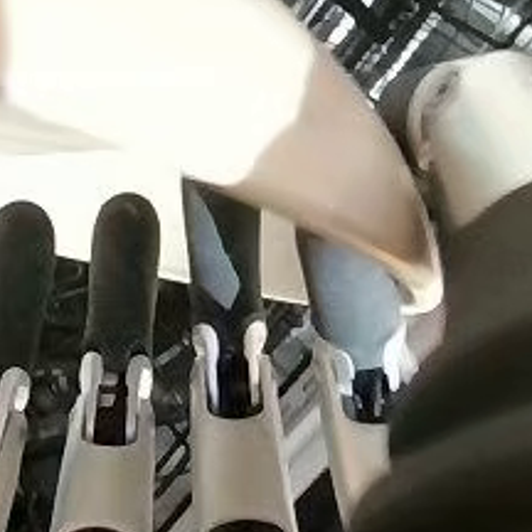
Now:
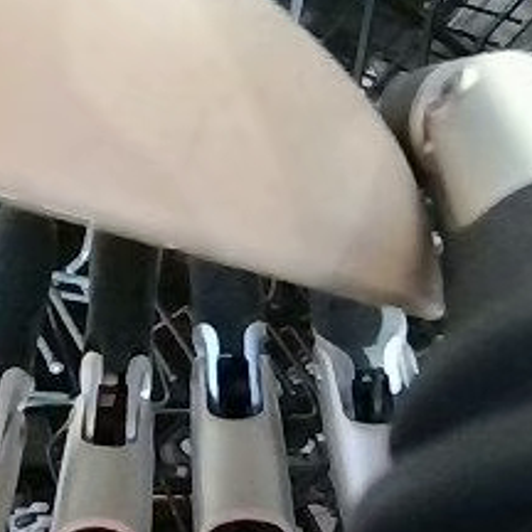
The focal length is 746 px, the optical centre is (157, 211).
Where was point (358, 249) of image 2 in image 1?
moved
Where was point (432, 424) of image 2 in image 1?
on the gripper
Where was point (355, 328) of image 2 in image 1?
on the gripper
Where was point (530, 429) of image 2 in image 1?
on the gripper
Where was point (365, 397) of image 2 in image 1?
on the gripper
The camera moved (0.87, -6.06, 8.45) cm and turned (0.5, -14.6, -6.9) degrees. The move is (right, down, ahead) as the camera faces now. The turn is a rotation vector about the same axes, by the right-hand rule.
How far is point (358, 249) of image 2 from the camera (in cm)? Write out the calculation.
Match in image 1: it moved, so can't triangulate
Depth by eye ≈ 7.5 cm
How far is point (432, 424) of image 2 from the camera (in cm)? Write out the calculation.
Match in image 1: it moves with the camera, so can't triangulate
Depth by eye ≈ 5.0 cm
